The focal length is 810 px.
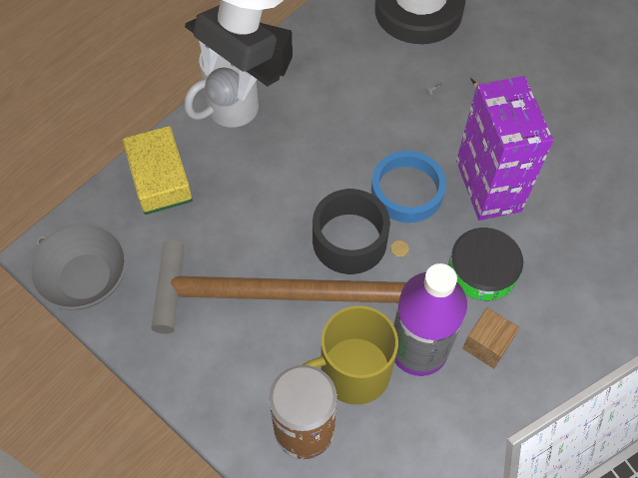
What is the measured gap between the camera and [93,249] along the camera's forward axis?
985 mm

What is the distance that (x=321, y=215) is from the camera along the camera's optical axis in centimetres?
97.5

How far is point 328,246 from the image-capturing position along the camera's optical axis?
94.3cm

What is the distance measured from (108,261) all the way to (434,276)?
42.2 centimetres

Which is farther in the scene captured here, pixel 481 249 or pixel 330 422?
pixel 481 249

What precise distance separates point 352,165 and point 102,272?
345 mm

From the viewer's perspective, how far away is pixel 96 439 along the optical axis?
6.002 feet

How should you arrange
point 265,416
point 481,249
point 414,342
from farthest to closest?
point 481,249, point 265,416, point 414,342

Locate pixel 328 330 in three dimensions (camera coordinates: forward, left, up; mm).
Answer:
(866, -11, -99)

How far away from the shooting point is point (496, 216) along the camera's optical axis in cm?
101.5

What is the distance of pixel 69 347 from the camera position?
1935 mm

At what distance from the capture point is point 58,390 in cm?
188.4

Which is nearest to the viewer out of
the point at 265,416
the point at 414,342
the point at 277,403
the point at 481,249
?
the point at 277,403

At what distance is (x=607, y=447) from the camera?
2.716 ft

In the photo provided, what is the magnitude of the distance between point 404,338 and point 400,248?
0.566 ft

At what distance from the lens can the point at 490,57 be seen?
114.4cm

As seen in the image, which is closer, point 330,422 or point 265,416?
point 330,422

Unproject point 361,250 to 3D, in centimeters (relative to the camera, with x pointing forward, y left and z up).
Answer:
(94.0, -5.0, -1.4)

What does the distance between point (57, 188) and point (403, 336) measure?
154.0 cm

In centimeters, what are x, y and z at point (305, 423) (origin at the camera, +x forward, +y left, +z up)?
(76.8, 1.3, -17.6)

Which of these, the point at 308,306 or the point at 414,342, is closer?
the point at 414,342

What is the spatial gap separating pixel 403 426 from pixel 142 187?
42.4 centimetres

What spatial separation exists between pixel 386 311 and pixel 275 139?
28.5cm
